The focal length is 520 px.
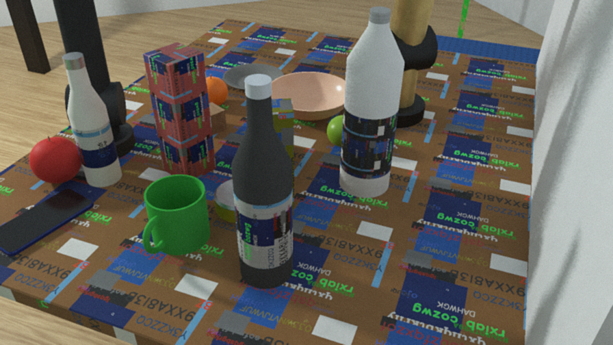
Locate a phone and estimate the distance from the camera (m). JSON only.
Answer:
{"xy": [42, 220], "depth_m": 0.828}

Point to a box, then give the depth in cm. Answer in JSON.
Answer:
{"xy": [181, 109], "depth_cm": 84.3}

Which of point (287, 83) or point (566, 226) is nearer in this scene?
point (566, 226)

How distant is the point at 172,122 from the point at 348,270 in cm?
37.5

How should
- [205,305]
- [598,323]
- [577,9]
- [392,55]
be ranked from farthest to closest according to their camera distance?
[577,9]
[392,55]
[205,305]
[598,323]

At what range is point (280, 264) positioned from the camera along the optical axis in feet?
2.331

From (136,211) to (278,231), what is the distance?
30.9cm

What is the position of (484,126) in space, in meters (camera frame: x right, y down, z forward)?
(0.374, -0.096, 1.099)

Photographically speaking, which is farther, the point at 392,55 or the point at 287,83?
the point at 287,83

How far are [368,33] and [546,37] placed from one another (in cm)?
72.4

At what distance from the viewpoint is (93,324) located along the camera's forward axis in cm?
69.4

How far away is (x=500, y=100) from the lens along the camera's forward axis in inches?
47.04

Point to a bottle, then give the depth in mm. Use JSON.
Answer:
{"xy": [371, 108], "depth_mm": 797}

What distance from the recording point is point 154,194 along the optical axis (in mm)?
791

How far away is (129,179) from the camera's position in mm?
934

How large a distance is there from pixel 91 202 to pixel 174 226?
20.9cm

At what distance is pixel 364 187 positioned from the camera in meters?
0.886

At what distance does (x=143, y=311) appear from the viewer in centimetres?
69.4

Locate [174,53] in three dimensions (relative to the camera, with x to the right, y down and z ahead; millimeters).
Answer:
(-209, -190, 828)

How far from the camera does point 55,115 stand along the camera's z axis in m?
2.654
